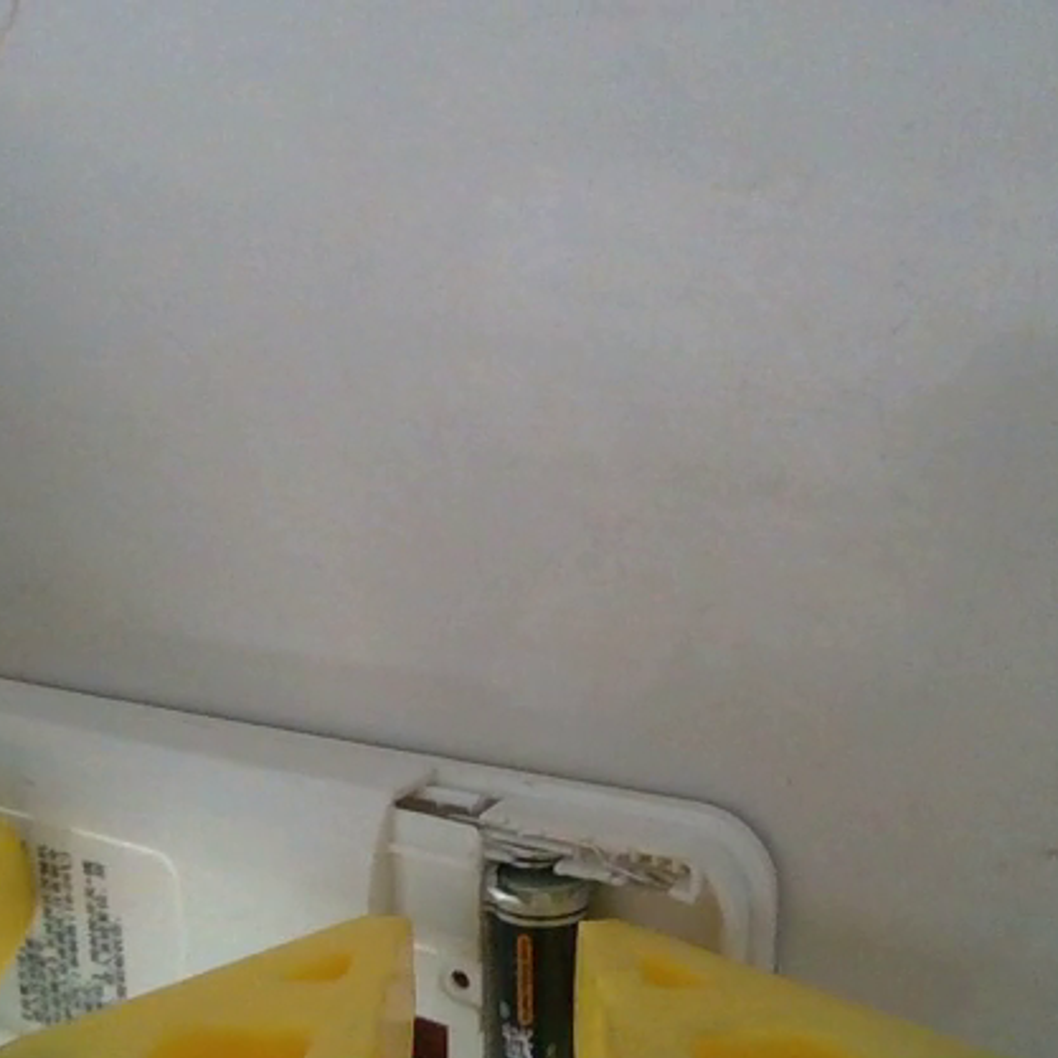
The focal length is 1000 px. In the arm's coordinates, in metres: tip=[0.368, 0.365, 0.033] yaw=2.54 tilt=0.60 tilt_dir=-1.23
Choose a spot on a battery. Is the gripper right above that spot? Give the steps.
Battery: at (534, 907)
Spot straight below the gripper: (500, 962)
Offset right in the picture ≈ 0.003 m
Offset up in the picture ≈ 0.006 m
Picture right, in the arm's axes = (cos(yaw), sin(yaw)) = (cos(2.54), sin(2.54)) = (-0.824, 0.566)
Picture up, in the arm's axes = (-sin(yaw), cos(yaw)) = (-0.566, -0.824)
Move = offset right · picture right + offset up · picture up = 0.003 · (-0.824, 0.566) + 0.006 · (-0.566, -0.824) = (-0.006, -0.003) m
New position = tip + move = (0.368, 0.365) + (-0.006, -0.003) = (0.362, 0.362) m
Distance to move = √((-0.006)² + (-0.003)²) = 0.007 m
Lined up (within 0.02 m)? 0.007 < 0.02, so yes
